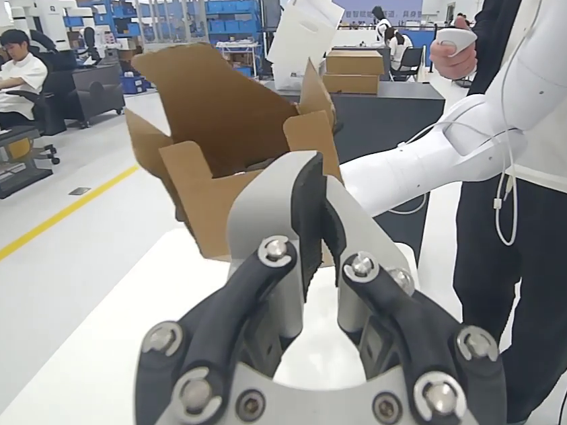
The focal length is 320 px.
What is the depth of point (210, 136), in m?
0.182
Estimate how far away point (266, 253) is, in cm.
8.9
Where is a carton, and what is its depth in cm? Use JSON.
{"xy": [351, 70], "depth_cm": 118.5}
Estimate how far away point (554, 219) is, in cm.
61.5
